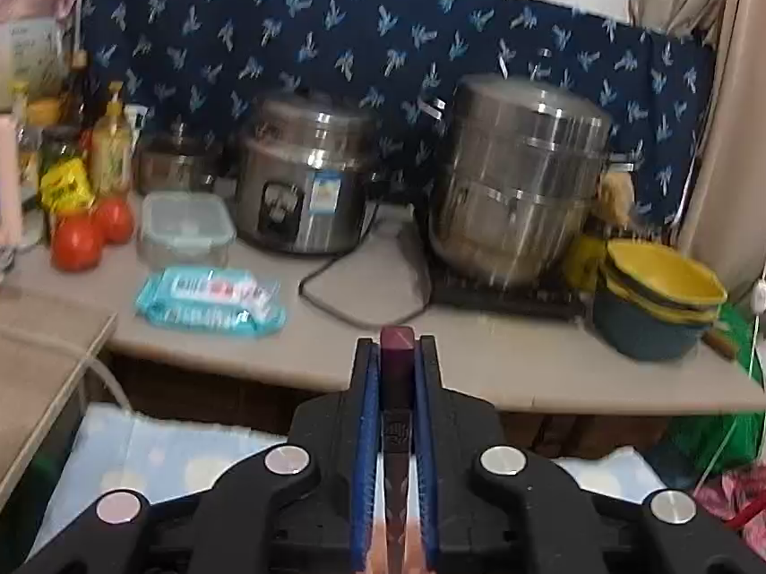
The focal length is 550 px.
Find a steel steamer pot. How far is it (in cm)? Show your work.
Location: (520, 184)
Edge pixels: (518, 78), (518, 285)
Apparent span = 285 - 78 = 207 px
Actual span ≈ 33.8 cm
Distance from the camera = focal length * actual span / apparent span = 550 * 33.8 / 207 = 89.8 cm
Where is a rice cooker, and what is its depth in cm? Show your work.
Location: (305, 184)
Edge pixels: (239, 168), (367, 184)
Apparent span = sqrt((367 - 239)^2 + (184 - 168)^2) = 129 px
Actual span ≈ 22.1 cm
Distance from the camera = focal length * actual span / apparent span = 550 * 22.1 / 129 = 94.2 cm
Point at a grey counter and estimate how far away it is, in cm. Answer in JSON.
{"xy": [484, 354], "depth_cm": 78.8}
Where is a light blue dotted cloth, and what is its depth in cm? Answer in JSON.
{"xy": [143, 460], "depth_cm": 47.5}
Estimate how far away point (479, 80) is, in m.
0.88
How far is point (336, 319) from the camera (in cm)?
79.3
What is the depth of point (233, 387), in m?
0.77
